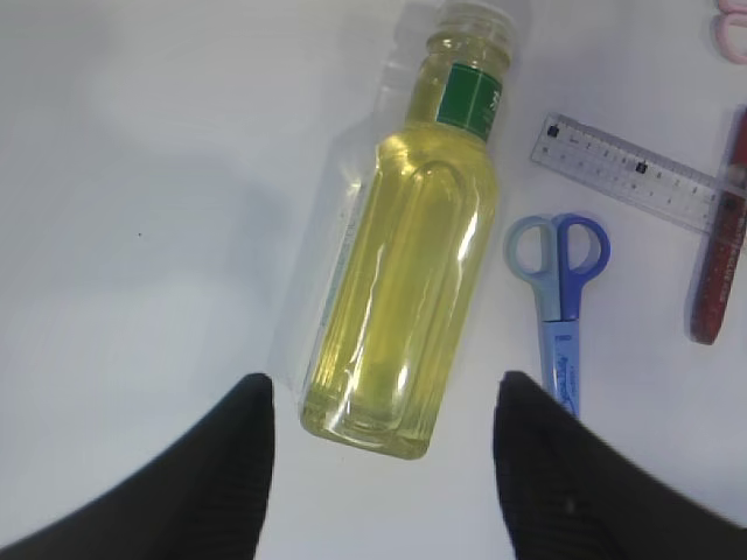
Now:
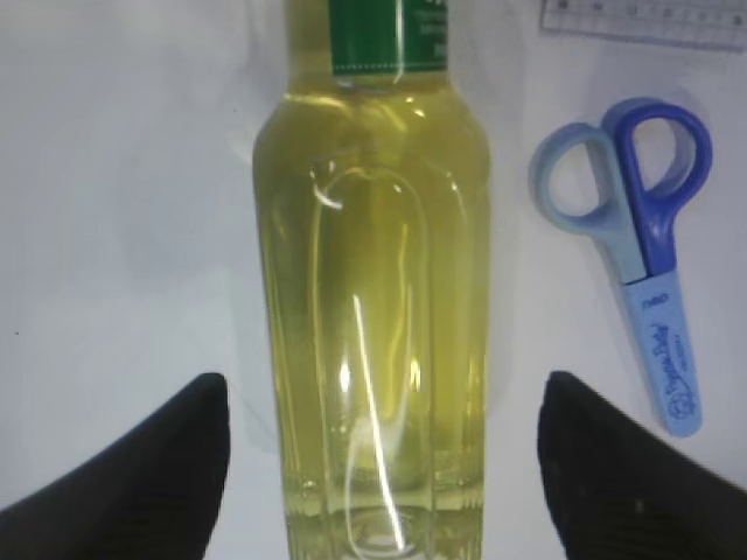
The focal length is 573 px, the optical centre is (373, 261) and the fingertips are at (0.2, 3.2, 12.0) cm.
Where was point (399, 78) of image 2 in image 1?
[465, 134]
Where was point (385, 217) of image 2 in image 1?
[438, 207]
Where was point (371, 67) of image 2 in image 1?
[454, 122]
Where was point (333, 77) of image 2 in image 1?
[433, 121]
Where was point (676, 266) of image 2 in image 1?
[578, 319]
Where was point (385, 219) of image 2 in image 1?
[437, 209]
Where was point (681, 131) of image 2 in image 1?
[594, 238]
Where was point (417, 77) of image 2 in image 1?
[474, 136]
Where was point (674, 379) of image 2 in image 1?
[565, 399]
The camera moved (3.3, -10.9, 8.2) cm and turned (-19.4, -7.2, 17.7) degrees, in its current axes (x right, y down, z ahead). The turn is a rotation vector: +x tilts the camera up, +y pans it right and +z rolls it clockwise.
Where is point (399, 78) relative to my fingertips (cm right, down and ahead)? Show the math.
Same point in image 1: (465, 134)
Lens distortion: small
Corrected for the turn = (465, 134) rotated by (19.4, 7.2, -17.7) degrees = (476, -140)
Shift in y = -140 - 78 = -218 px
Pixels from centre = -140 - 261 = -401 px
Depth = (focal length * move down - pixels from centre * move ahead) / shift = (573 * (-10.9) - (-401) * 8.2) / (-218) = (-6245.7 - (-3288.2)) / (-218) = -2957.5 / (-218) = 13.6 cm
Right of the camera = (x - centre x) * depth / focal length = (399 - 373) * 13.6 / 573 = 0.6 cm
Down from the camera = (y - centre y) * depth / focal length = (78 - 261) * 13.6 / 573 = -4.3 cm
Offset = (right, down, depth) - fingertips = (0.6, -4.3, 13.6) - (0.2, 3.2, 12.0) = (0.4, -7.5, 1.6) cm
Would the fingertips close on that exact spot? no
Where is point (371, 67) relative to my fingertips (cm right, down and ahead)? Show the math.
Same point in image 1: (454, 122)
Lens distortion: small
Corrected for the turn = (454, 122) rotated by (19.4, 7.2, -17.7) degrees = (459, -151)
Shift in y = -151 - 67 = -218 px
Pixels from centre = -151 - 261 = -412 px
Depth = (focal length * move down - pixels from centre * move ahead) / shift = (573 * (-10.9) - (-412) * 8.2) / (-218) = (-6245.7 - (-3378.4)) / (-218) = -2867.3 / (-218) = 13.2 cm
Right of the camera = (x - centre x) * depth / focal length = (371 - 373) * 13.2 / 573 = 0.0 cm
Down from the camera = (y - centre y) * depth / focal length = (67 - 261) * 13.2 / 573 = -4.5 cm
Offset = (right, down, depth) - fingertips = (0.0, -4.5, 13.2) - (0.2, 3.2, 12.0) = (-0.2, -7.7, 1.2) cm
Would the fingertips close on that exact spot? no
